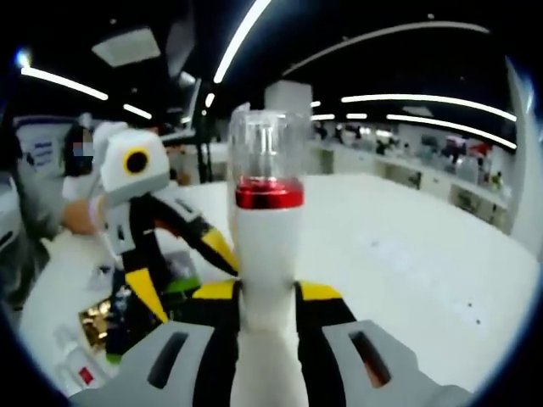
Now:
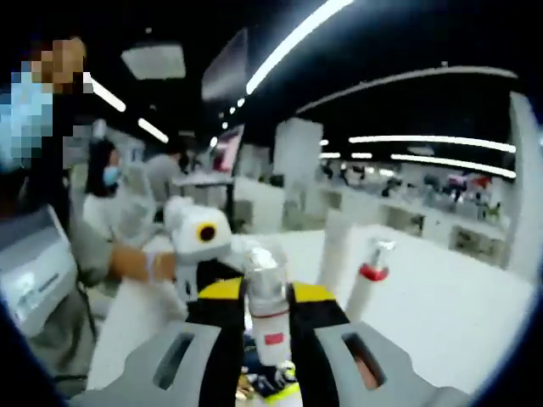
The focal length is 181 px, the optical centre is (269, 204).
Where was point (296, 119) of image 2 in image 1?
[284, 82]
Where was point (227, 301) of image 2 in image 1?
on the gripper
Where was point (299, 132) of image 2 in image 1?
[288, 94]
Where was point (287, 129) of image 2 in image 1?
[275, 92]
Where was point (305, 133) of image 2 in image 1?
[294, 95]
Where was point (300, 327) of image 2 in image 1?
on the gripper
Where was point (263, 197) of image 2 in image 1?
hidden
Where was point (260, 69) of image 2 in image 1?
[237, 34]
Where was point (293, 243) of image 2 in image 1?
hidden
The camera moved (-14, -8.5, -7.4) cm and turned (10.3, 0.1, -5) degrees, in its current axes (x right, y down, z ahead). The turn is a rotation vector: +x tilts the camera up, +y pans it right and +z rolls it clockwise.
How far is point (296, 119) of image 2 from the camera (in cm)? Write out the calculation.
Same point in image 1: (284, 82)
Lens distortion: too large to triangulate
Depth by eye ≈ 440.8 cm
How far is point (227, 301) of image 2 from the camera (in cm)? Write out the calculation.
Same point in image 1: it moves with the camera, so can't triangulate
Depth by eye ≈ 8.1 cm
